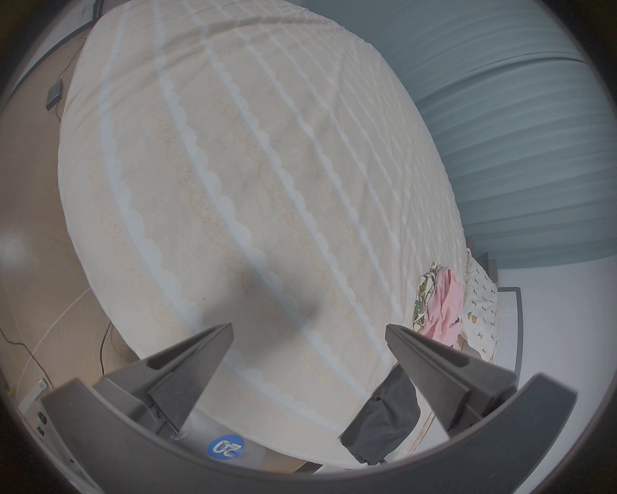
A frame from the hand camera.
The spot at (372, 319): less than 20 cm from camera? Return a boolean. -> False
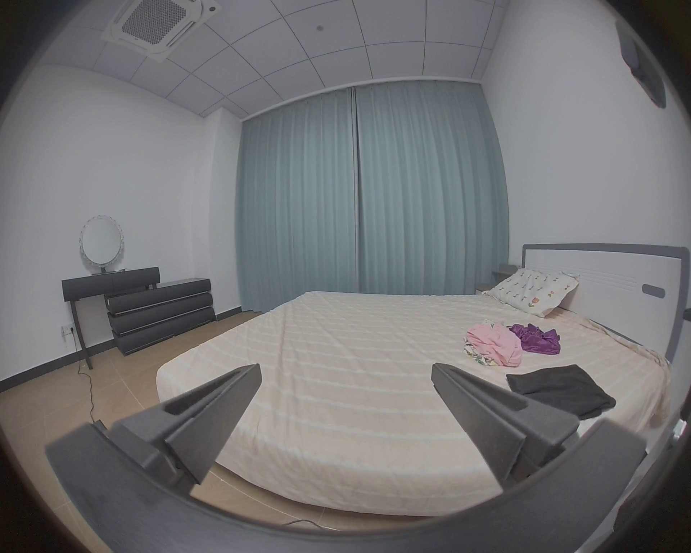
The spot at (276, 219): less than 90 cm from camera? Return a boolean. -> False
